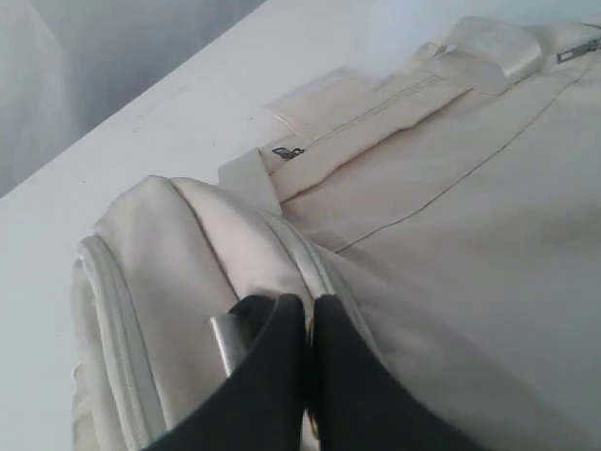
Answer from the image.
Prompt: Determine whether the surface at (171, 139) or the surface at (598, 334) is closer to the camera.
Response: surface at (598, 334)

Prompt: Tell me how much more distant the surface at (384, 135) is than the surface at (349, 431). [cm] Digits only.
Response: 28.8

Prompt: The surface at (399, 18) and the surface at (197, 134): which one is nearer to the camera?
Response: surface at (197, 134)

Prompt: How far does the surface at (208, 174) lie from the point of view of this shot? [cm] Digits only.
Response: 43.9

